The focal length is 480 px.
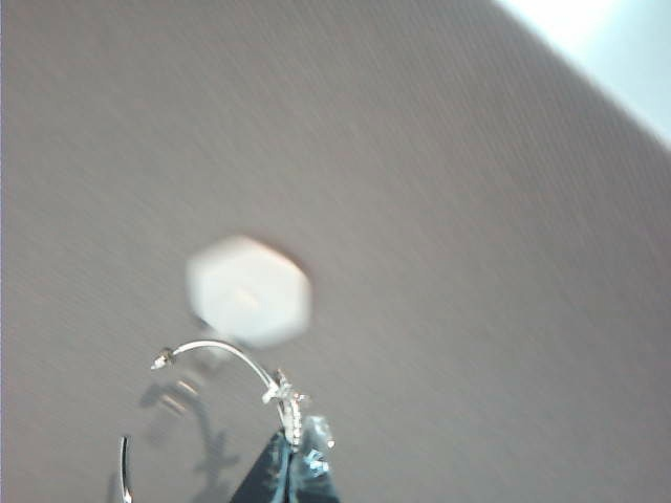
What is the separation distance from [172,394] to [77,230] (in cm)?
5.6

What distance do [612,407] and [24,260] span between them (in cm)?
17.0

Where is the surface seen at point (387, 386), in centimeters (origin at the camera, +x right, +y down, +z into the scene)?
(1.4, 4.0, 14.2)

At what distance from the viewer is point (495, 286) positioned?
0.130 meters

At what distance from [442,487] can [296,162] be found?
112 mm

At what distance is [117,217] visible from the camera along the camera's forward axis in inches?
4.91

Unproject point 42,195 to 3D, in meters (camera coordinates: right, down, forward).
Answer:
(-0.078, -0.014, 0.124)

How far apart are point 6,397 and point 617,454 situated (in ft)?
0.611

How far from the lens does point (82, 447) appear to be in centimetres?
15.3

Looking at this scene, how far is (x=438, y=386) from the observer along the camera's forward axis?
0.458ft

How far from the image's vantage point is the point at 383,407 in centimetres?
14.4

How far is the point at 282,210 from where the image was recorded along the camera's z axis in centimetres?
12.4

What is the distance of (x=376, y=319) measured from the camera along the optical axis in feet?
0.439

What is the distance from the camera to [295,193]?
0.122 metres

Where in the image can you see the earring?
[291, 411]
